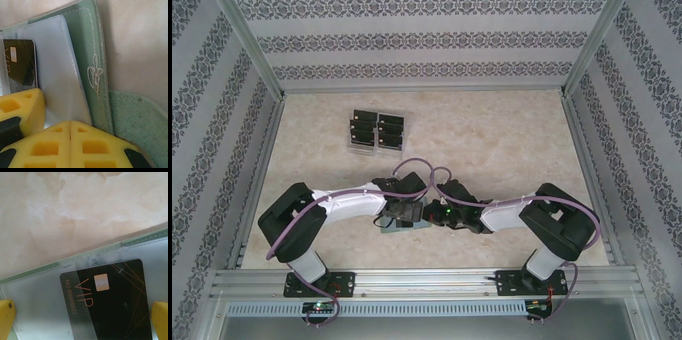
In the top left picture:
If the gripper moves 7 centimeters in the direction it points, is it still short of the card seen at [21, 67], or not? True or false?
false
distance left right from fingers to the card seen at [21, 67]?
35 millimeters left
